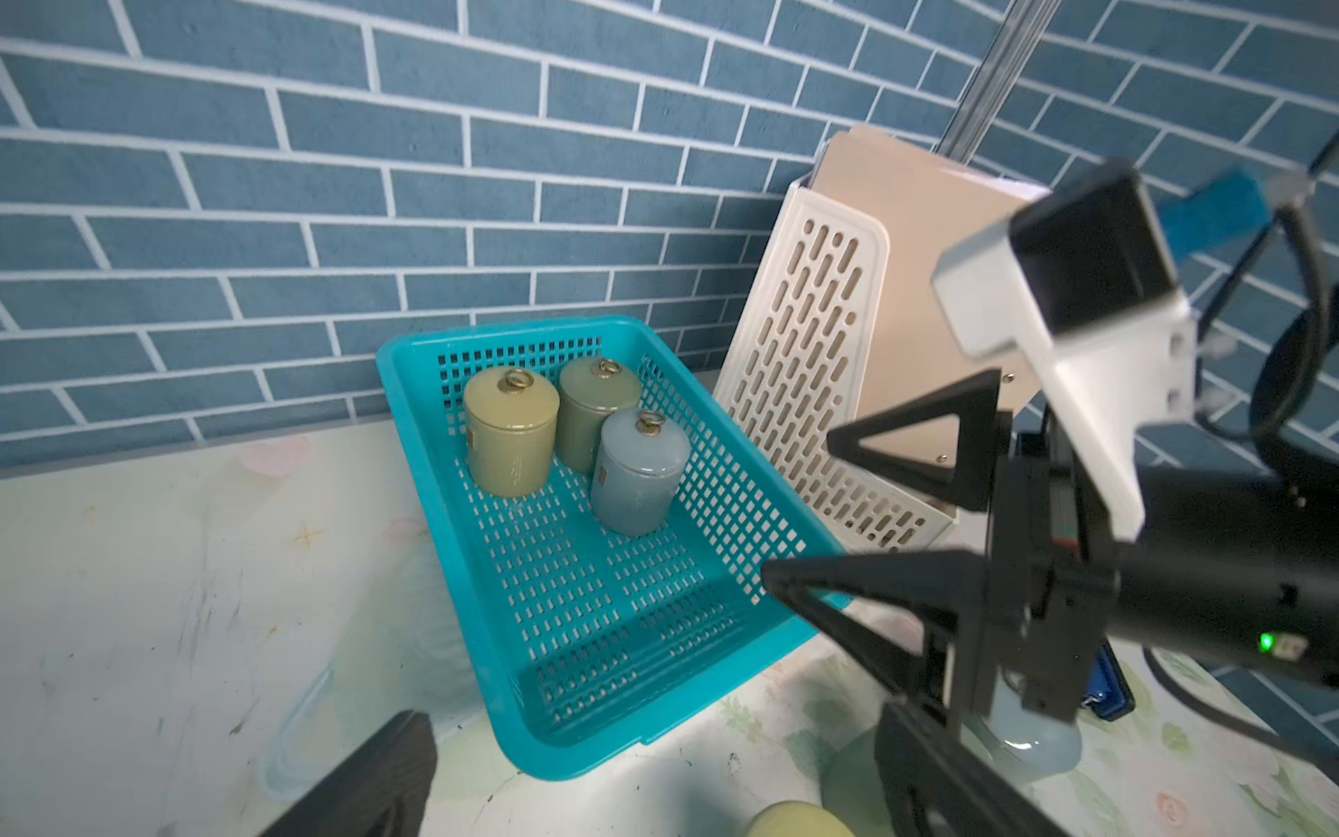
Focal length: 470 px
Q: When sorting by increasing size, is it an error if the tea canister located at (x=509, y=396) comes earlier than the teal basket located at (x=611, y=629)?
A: no
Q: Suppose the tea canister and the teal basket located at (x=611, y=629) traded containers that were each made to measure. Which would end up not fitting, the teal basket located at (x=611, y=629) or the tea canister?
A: the teal basket
